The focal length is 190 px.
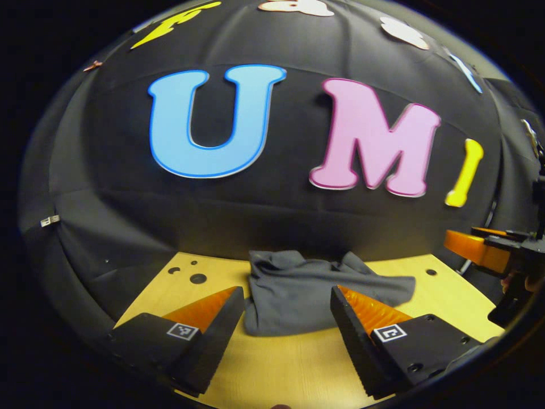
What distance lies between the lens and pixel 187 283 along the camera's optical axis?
457mm

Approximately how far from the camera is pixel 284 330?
0.299 metres

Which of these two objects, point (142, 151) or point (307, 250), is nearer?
point (142, 151)

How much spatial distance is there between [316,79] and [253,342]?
0.649 meters

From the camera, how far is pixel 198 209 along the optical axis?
1.507 feet

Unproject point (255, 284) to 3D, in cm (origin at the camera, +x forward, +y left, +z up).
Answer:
(42.3, 4.8, -23.3)

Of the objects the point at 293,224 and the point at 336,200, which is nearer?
the point at 336,200

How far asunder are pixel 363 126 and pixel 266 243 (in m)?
0.438

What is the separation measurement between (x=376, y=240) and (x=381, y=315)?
1.633 ft

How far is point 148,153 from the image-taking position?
1.239 ft

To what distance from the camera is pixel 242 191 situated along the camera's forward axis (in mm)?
423

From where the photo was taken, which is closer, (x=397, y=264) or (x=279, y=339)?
(x=279, y=339)

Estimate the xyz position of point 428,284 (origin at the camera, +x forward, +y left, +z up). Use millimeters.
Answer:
(392, -530, -314)

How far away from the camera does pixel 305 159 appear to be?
0.379 meters

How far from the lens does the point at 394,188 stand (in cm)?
39.6

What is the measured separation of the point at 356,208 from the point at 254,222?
10.73 inches

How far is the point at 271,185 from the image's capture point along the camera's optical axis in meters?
0.411

